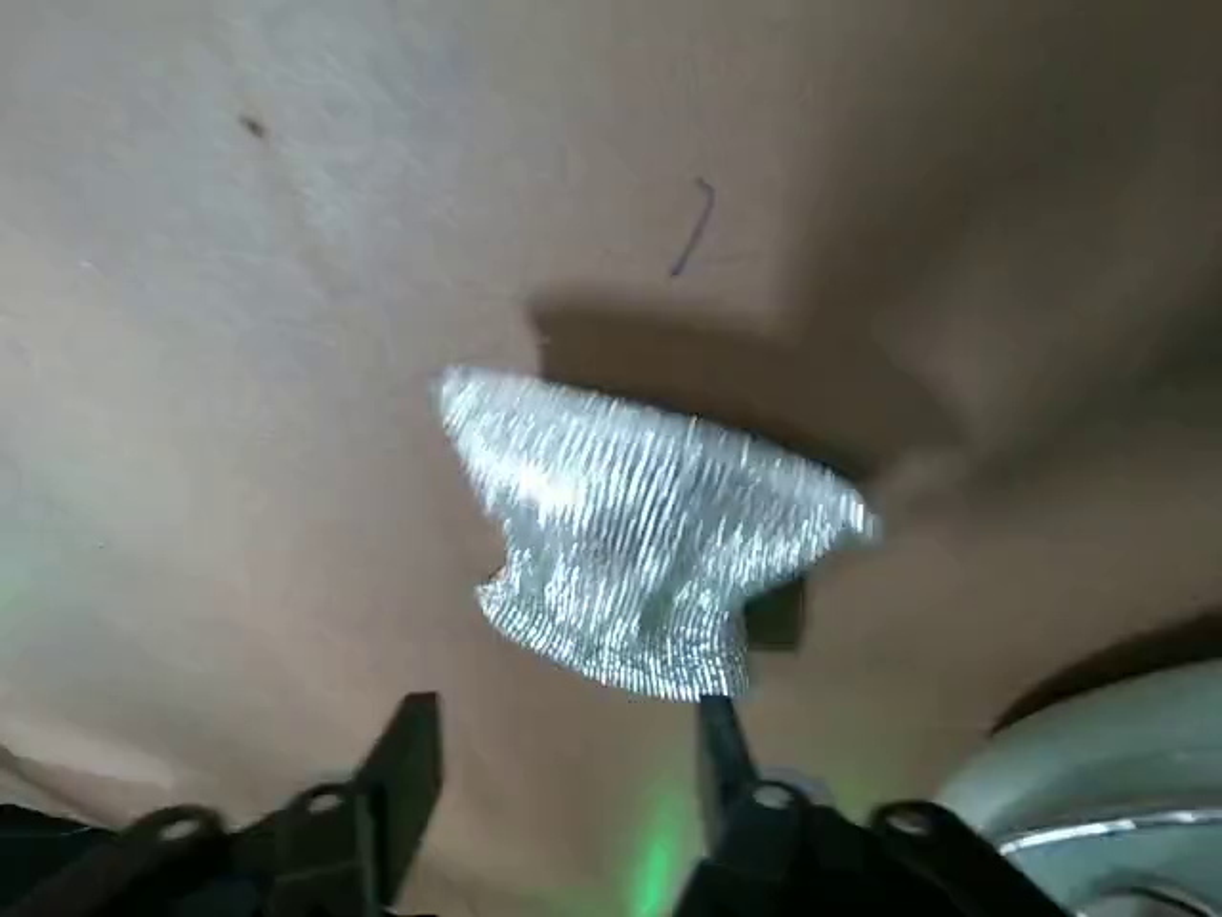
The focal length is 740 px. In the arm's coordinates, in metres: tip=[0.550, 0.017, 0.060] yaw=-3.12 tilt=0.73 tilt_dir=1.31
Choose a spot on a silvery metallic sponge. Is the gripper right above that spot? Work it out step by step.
Silvery metallic sponge: at (638, 528)
Going straight down, the gripper lands at: (607, 603)
Offset right in the picture ~ 0.008 m
Offset up in the picture ~ 0.030 m
Picture right, in the arm's axes = (cos(yaw), sin(yaw)) = (cos(-3.12), sin(-3.12)) = (-1.000, -0.022)
Picture up, in the arm's axes = (-sin(yaw), cos(yaw)) = (0.022, -1.000)
Move = offset right * picture right + offset up * picture up = 0.008 * (-1.000, -0.022) + 0.030 * (0.022, -1.000) = (-0.007, -0.030) m
Goal = tip + move = (0.550, 0.017) + (-0.007, -0.030) = (0.543, -0.013) m
Length of the move = sqrt((-0.007)**2 + (-0.030)**2) = 0.031 m
Lined up (within 0.02 m)? 0.031 >= 0.02, so no
